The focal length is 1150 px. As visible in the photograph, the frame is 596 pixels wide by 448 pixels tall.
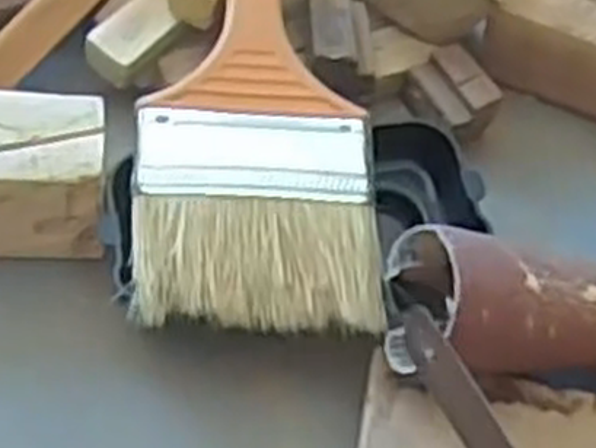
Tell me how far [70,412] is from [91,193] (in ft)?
0.21

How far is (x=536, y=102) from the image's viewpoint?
39.9 centimetres

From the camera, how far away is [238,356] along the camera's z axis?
0.34 metres

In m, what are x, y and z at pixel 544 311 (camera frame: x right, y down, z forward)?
(0.064, 0.023, 0.307)

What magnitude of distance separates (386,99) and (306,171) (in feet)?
0.26

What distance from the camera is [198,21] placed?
0.38m

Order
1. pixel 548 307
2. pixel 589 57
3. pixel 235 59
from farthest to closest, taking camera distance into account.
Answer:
1. pixel 589 57
2. pixel 235 59
3. pixel 548 307

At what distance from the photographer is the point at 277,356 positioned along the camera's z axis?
34.4 centimetres

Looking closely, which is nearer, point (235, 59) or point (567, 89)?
point (235, 59)

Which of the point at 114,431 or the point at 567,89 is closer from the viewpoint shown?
the point at 114,431

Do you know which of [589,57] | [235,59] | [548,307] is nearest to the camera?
[548,307]

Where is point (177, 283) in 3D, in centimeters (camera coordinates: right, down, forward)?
(-3.3, 1.6, 30.9)

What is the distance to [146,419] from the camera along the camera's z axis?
13.24 inches

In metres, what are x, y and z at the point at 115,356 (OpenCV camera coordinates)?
(-0.054, 0.039, 0.343)

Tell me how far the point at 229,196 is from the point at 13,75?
9.8cm

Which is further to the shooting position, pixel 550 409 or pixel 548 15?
pixel 548 15

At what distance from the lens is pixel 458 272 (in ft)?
0.97

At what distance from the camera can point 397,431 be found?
30.7 cm

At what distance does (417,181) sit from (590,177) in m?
0.07

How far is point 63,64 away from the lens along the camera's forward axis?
1.259ft

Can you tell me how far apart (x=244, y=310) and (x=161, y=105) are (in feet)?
0.22

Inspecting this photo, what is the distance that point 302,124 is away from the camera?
0.34 meters
